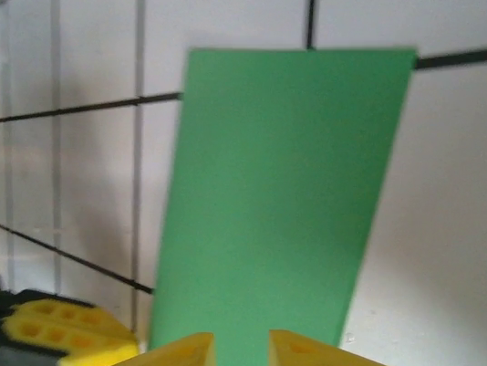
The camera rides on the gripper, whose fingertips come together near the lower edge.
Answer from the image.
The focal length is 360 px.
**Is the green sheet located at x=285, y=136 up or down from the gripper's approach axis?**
up

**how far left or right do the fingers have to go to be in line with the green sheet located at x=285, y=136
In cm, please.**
right: 1.7 centimetres

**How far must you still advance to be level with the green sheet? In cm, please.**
6.4 centimetres

